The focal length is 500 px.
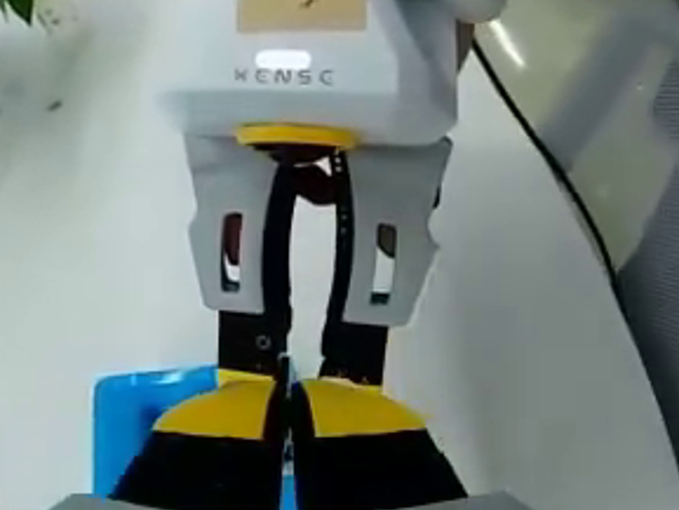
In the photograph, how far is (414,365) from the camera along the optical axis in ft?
1.040

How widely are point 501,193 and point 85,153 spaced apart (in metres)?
0.393

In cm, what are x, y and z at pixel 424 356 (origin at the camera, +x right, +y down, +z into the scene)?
(5.6, 6.7, 32.0)

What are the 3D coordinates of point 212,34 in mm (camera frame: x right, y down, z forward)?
(-24, -42, 86)

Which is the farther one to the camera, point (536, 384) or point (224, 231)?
point (536, 384)

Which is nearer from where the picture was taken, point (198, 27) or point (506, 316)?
point (198, 27)

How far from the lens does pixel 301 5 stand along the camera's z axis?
0.084m

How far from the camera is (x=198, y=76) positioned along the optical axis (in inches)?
3.44

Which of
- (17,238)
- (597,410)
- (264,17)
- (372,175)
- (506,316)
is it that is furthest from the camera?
(17,238)

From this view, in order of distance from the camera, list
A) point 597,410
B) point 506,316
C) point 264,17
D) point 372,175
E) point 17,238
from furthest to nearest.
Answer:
1. point 17,238
2. point 506,316
3. point 597,410
4. point 372,175
5. point 264,17

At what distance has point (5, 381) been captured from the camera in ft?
1.053

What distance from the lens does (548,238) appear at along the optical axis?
1.160 ft

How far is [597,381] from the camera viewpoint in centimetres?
29.3

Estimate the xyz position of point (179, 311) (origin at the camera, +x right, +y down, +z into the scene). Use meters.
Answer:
(-0.115, 0.044, 0.351)

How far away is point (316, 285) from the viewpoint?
354 millimetres

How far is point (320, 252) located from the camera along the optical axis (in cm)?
36.8

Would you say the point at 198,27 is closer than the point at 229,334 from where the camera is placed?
Yes

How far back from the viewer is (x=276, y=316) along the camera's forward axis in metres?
0.172

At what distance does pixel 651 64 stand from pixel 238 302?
33.5 centimetres

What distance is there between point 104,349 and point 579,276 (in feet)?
1.145

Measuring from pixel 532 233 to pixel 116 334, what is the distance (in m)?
0.318

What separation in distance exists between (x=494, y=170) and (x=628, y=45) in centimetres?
15.0

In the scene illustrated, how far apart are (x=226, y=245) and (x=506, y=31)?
69.12 inches
